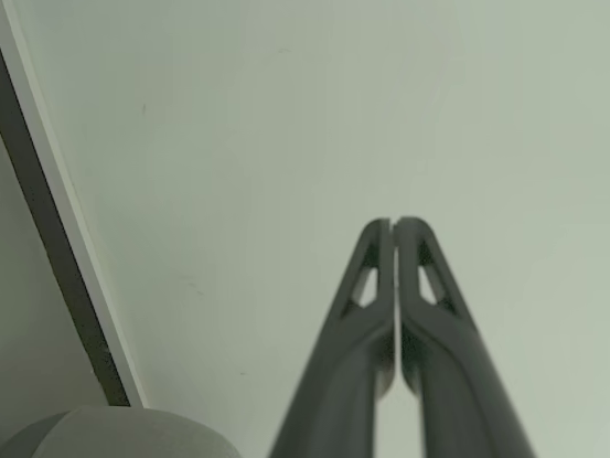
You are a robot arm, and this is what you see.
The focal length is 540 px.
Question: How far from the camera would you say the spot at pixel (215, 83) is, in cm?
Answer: 65.5

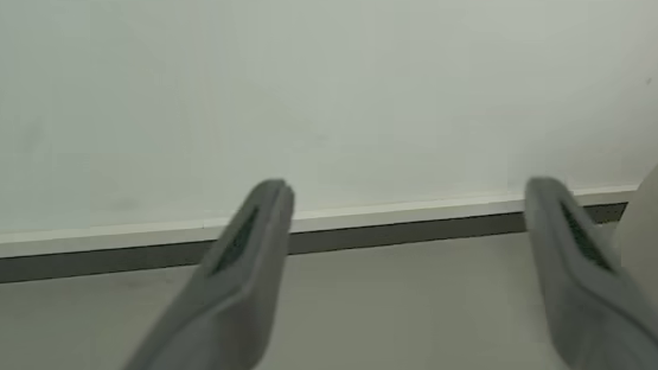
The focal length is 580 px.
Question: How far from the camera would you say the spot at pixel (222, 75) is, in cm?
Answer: 61.8

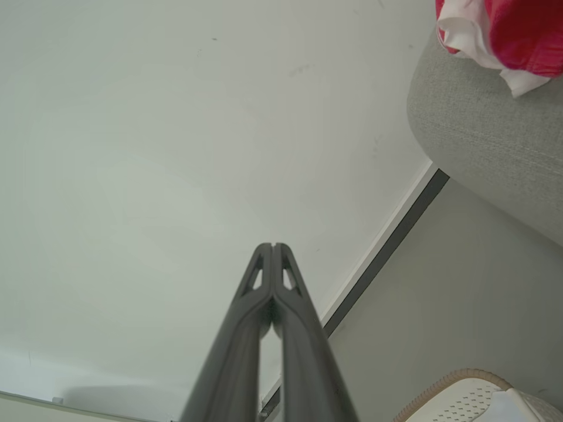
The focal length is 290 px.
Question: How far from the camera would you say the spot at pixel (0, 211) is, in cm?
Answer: 61.6

